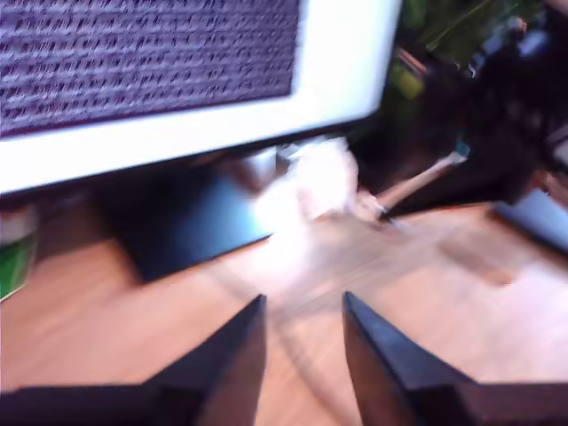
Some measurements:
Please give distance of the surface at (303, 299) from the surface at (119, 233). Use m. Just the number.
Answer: 0.231
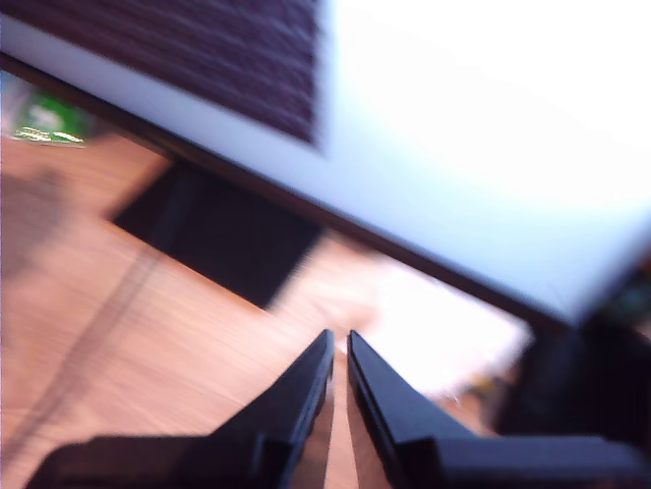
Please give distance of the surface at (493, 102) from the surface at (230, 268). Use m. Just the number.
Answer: 0.272
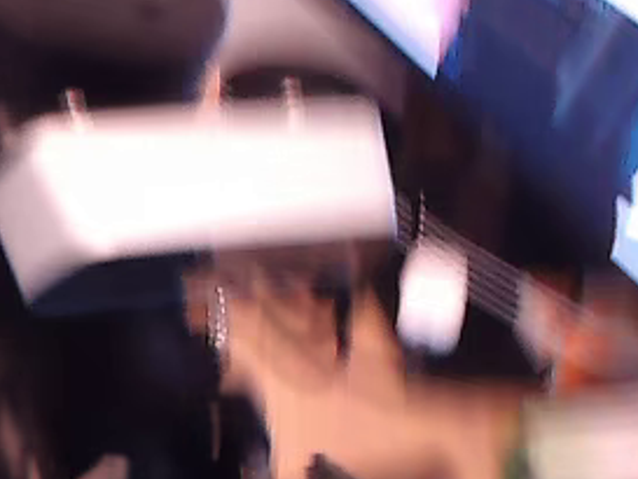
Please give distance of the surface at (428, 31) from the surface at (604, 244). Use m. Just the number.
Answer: 0.204
